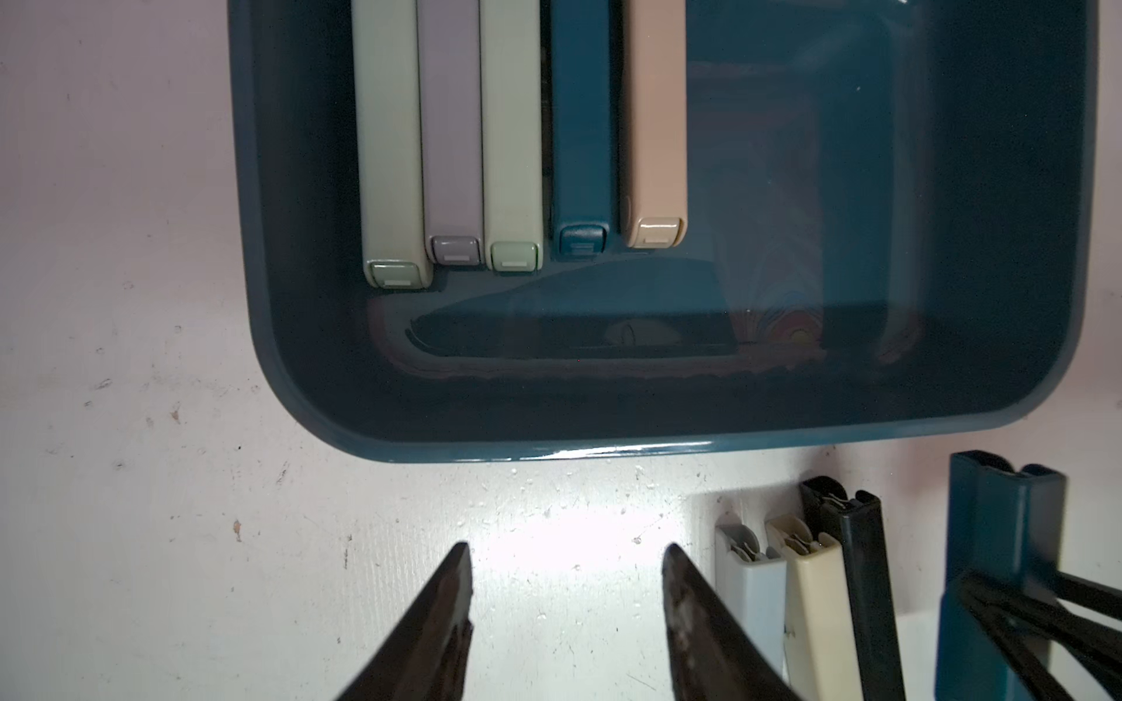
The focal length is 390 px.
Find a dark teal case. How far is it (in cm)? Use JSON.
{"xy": [995, 547], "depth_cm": 18.6}
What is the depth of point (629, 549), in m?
0.230
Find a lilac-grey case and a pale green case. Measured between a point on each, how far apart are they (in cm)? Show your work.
Lilac-grey case: pixel (452, 121), depth ~ 18.1 cm
Pale green case: pixel (392, 152), depth ~ 17.9 cm
Gap in the image plane ~ 3.0 cm
Depth gap = 18.1 - 17.9 = 0.2 cm
Distance = sqrt(gap in the image plane**2 + depth gap**2) = sqrt(3.0**2 + 0.2**2) = 3.0 cm
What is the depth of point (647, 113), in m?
0.187
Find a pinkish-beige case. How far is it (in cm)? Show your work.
Position in the image: (656, 121)
Edges: (624, 124), (686, 123)
Size in the image = sqrt((686 - 624)**2 + (124 - 123)**2) = 62 px
Real size ~ 3.0 cm
Distance from the camera = focal length * real size / size in the image = 390 * 3.0 / 62 = 18.9 cm
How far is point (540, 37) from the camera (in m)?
0.184
